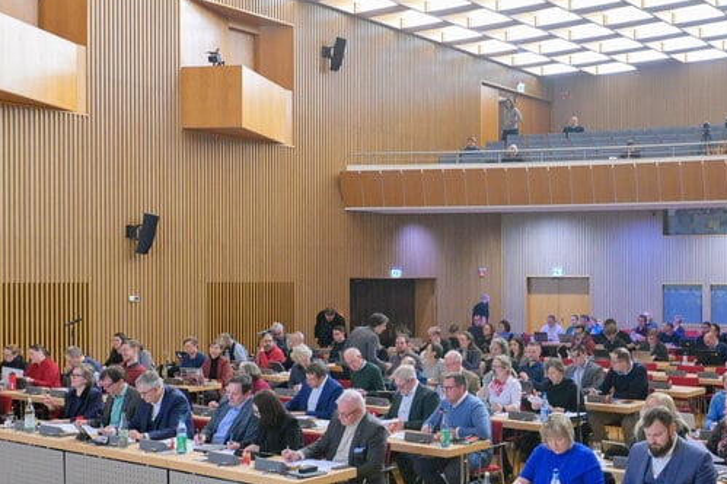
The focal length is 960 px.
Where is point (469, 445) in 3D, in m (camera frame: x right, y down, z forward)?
(0.85, 1.64, 7.58)

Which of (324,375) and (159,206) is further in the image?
(159,206)

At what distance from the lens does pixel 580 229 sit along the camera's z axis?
73.8 ft

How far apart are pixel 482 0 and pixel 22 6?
781 centimetres

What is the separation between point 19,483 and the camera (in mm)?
8806

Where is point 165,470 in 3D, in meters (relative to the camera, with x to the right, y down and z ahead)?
(-1.48, 1.73, 7.36)

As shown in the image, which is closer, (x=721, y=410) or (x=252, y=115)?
(x=721, y=410)

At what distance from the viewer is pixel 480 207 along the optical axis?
62.6 ft

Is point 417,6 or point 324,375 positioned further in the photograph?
point 417,6

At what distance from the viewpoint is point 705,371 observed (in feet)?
43.0

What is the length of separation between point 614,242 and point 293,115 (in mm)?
8288

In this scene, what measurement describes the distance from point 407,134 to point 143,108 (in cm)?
660

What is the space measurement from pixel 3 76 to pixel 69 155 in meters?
1.96

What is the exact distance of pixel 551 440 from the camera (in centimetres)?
573

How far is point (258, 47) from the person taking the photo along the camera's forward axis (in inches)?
725

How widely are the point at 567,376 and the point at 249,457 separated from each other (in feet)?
15.2

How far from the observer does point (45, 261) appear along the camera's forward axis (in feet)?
48.0

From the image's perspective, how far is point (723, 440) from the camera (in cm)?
645

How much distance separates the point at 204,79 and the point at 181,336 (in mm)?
4210

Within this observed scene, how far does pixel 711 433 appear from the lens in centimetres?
689

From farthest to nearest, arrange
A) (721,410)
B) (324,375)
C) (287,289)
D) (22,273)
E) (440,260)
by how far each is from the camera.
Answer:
(440,260) → (287,289) → (22,273) → (324,375) → (721,410)

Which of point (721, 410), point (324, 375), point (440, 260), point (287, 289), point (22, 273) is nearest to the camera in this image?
point (721, 410)

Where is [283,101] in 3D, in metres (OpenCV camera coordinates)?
(-1.35, -2.42, 17.32)
